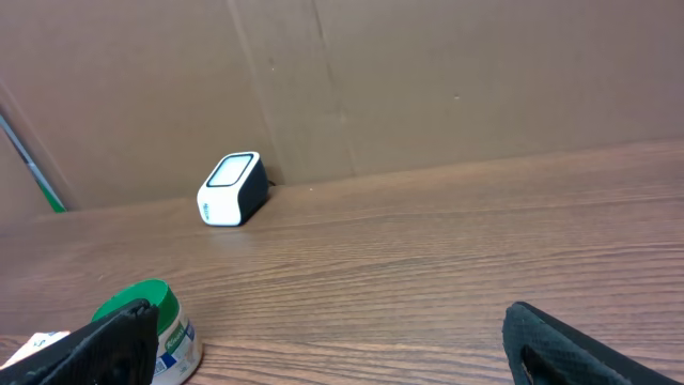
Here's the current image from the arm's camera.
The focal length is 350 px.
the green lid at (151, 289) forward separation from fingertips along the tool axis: 18 centimeters
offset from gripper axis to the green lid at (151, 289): Left 17 centimeters, down 14 centimeters
